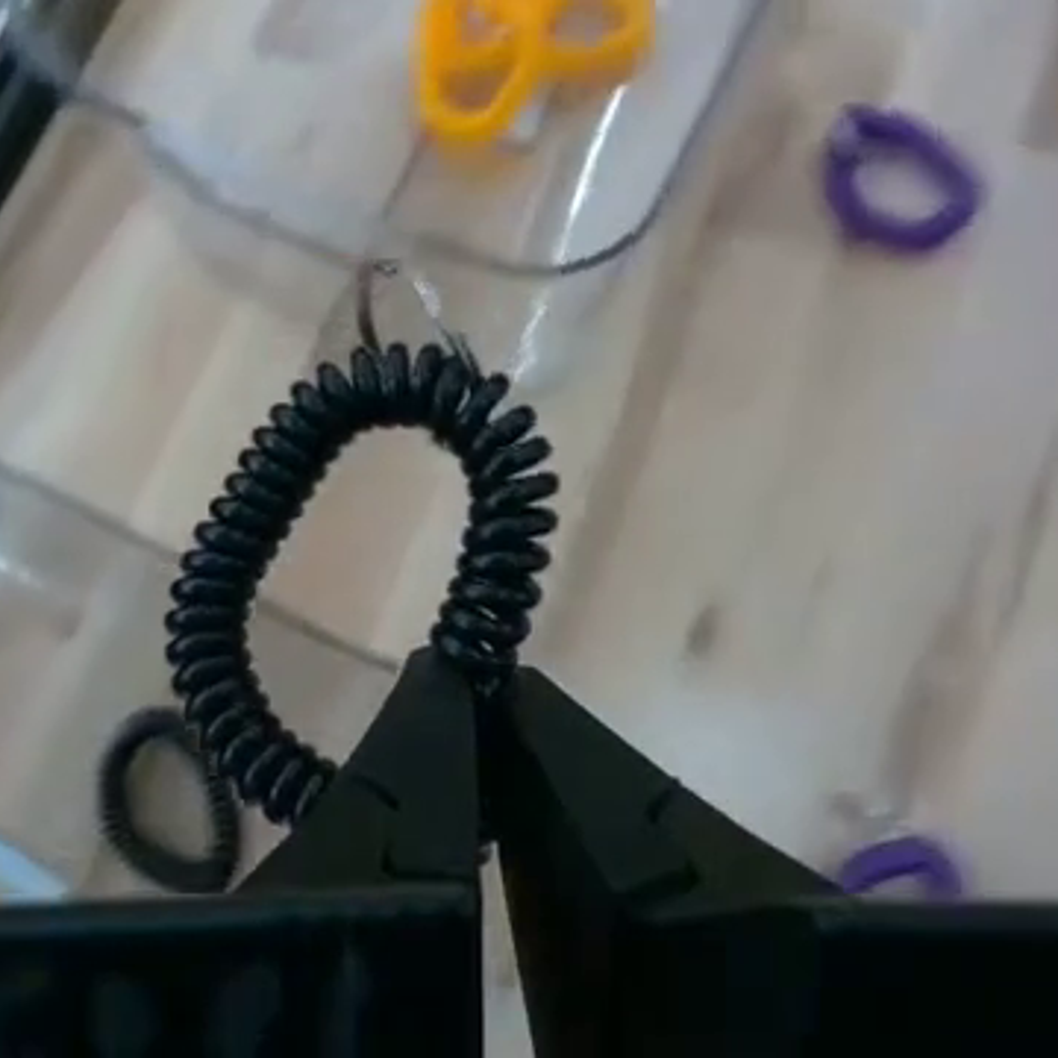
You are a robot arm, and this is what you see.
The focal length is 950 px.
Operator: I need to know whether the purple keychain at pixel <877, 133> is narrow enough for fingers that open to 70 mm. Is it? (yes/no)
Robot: yes
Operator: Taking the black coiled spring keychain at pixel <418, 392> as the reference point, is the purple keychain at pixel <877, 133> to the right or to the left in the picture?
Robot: right
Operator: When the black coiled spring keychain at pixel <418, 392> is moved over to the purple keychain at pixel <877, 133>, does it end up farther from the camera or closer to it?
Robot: farther
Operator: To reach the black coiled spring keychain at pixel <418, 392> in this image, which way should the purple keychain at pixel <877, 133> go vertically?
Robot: down
